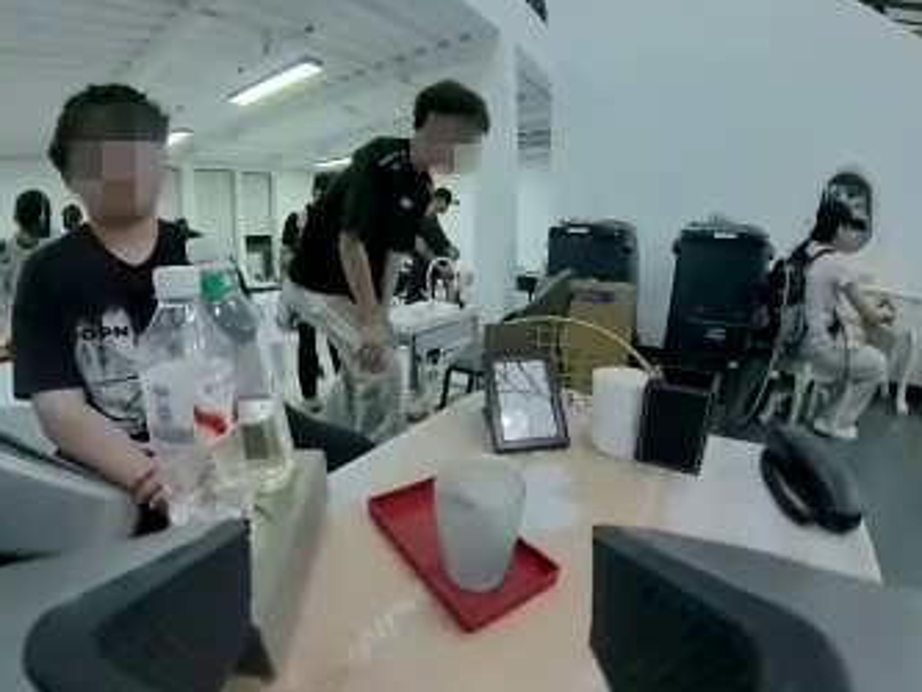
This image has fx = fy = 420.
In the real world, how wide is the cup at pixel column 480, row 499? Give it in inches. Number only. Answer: 2.6
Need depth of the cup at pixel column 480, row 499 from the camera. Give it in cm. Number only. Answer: 32.9
